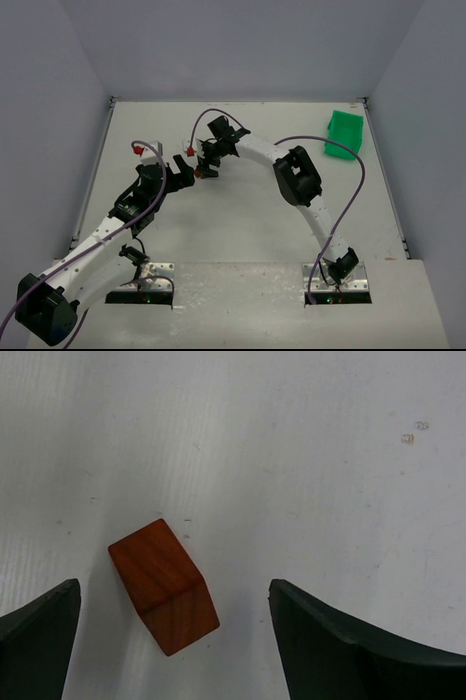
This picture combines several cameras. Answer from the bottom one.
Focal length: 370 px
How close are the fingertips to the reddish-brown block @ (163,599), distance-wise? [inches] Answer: It's 0.5 in.
